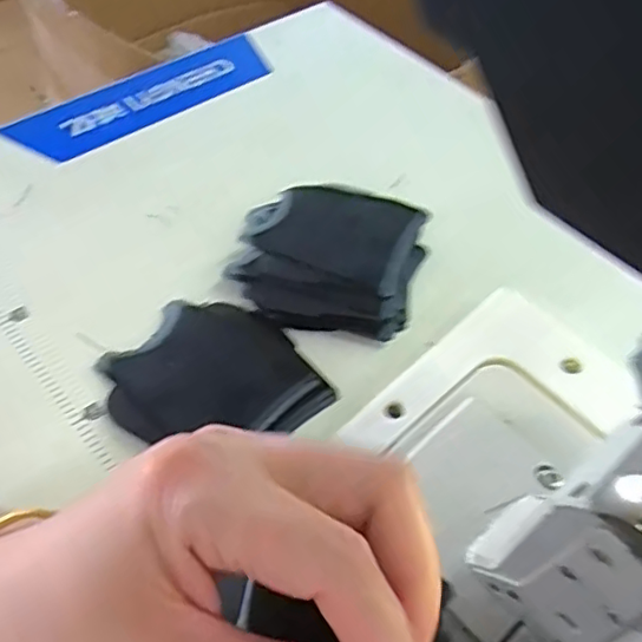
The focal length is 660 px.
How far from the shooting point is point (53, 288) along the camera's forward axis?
483 millimetres

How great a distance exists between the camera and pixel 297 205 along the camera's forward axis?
19.72 inches

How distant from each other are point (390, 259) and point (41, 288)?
10.00 inches

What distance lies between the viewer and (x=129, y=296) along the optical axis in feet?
1.629

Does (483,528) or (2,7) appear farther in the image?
(2,7)

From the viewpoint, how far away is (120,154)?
56.3cm

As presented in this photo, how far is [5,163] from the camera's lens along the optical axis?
0.536 metres

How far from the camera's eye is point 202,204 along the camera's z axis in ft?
1.786

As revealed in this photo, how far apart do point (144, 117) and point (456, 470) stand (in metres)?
0.433

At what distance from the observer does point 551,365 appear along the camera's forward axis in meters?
0.426

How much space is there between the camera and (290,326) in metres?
0.458

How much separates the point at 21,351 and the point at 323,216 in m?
0.231

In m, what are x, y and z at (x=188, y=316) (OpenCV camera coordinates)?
(-0.093, -0.003, 0.463)

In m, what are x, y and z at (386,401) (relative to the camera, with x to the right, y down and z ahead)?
(0.041, 0.051, 0.416)

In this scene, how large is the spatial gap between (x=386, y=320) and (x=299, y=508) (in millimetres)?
300

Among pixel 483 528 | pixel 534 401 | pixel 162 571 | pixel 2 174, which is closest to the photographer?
pixel 162 571

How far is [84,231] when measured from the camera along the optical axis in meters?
0.515

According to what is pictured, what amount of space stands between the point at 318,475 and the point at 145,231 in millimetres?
399

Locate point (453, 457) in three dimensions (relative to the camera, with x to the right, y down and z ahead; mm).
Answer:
(78, 80, 385)

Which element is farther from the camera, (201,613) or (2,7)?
(2,7)

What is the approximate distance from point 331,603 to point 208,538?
0.101 ft

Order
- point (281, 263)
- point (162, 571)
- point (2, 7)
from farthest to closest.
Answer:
point (2, 7)
point (281, 263)
point (162, 571)

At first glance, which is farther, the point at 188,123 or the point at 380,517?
the point at 188,123
